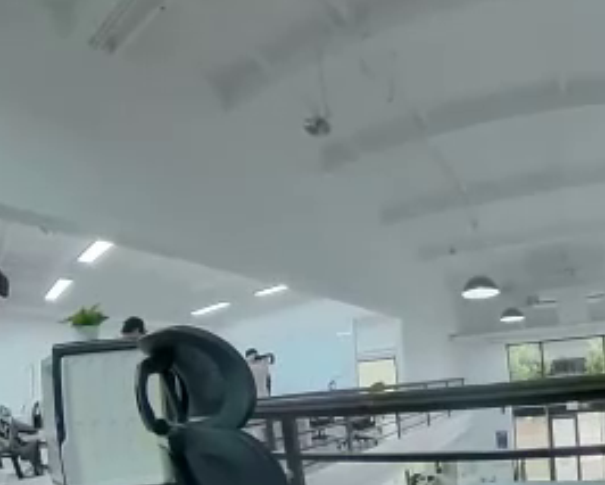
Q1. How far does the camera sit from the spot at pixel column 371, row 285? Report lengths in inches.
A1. The camera is 202.9 in from the spot at pixel column 371, row 285.

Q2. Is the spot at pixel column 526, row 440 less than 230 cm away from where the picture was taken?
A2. No

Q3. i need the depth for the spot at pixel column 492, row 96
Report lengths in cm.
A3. Estimated at 310.6 cm.

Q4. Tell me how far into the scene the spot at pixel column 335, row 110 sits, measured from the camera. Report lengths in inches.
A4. It's roughly 141.4 in from the lens.

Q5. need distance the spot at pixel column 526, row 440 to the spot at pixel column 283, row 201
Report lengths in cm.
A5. Estimated: 691.7 cm.

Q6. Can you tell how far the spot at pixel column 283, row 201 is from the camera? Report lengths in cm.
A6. It's roughly 404.4 cm from the lens.

